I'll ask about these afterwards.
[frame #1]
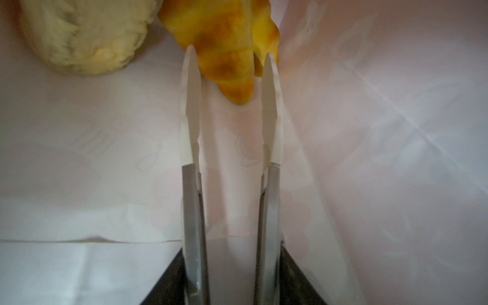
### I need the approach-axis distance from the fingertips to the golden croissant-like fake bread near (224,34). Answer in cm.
roughly 10.8 centimetres

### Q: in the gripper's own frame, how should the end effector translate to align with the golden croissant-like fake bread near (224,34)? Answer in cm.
0.5 centimetres left, 10.7 centimetres up

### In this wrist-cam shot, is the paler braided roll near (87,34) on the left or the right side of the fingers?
left

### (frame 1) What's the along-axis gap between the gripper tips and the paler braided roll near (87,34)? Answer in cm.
roughly 8.7 centimetres

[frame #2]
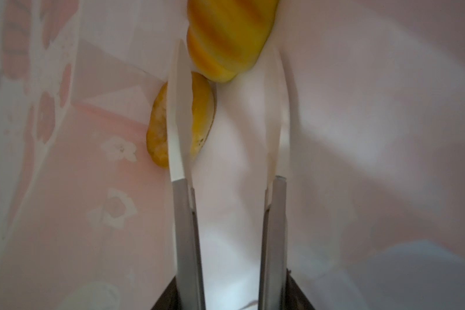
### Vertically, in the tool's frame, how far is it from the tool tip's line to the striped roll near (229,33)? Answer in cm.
10.6 centimetres up

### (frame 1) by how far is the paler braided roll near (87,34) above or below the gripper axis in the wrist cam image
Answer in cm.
10.4 centimetres up

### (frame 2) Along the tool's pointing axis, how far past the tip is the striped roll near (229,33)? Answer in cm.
roughly 10.1 centimetres

